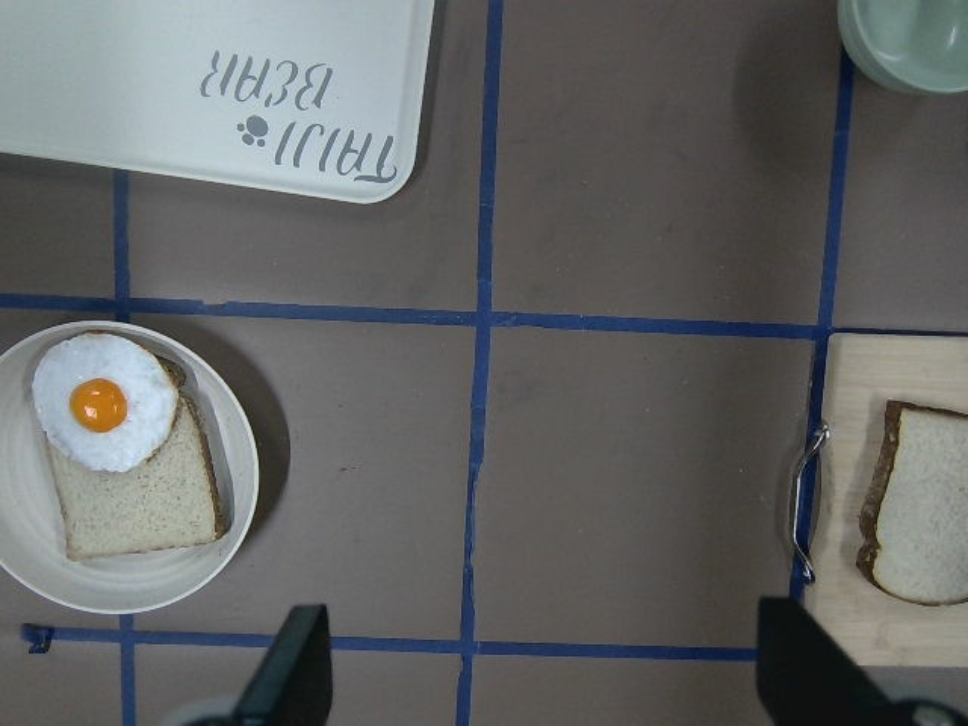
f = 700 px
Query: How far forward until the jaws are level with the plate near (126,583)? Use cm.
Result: 31.5 centimetres
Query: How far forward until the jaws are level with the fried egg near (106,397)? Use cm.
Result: 29.4 centimetres
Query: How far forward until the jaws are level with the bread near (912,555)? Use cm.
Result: 31.5 centimetres
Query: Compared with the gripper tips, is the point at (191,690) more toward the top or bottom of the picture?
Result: bottom
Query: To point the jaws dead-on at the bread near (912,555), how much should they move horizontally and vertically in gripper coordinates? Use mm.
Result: 281 millimetres right; 111 millimetres down
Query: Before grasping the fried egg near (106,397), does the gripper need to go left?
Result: yes
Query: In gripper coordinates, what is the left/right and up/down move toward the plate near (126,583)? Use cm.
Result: 26.4 centimetres left; 13.1 centimetres down
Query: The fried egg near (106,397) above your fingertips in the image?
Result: yes
